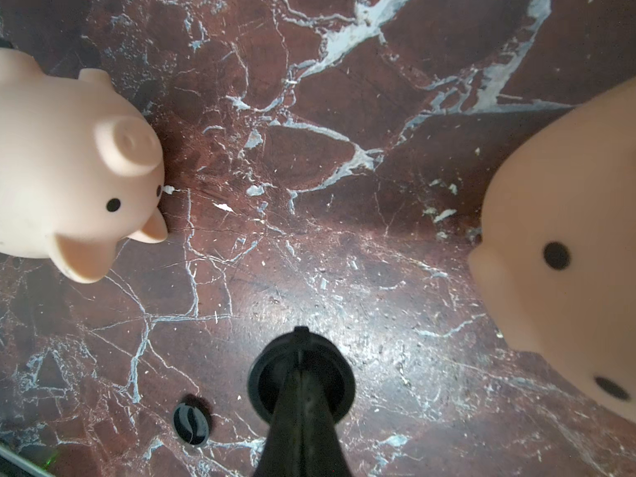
How much further along its pointing direction must the tool tip go to reach the level of the black plug? 0.073m along the approach axis.
depth from camera for the darker peach pig 0.070m from the camera.
Quick one: lateral offset from the jaws to the black plug? It comes to 0.088m to the left.
Which direction, left or right, aligns the end effector with the darker peach pig? From what I can see, right.
In the image, to point at the black plug, up or down for the end effector? It's down.
In the wrist-mounted camera's frame, is an up or a down shift needed to point at the darker peach pig? Shift up.
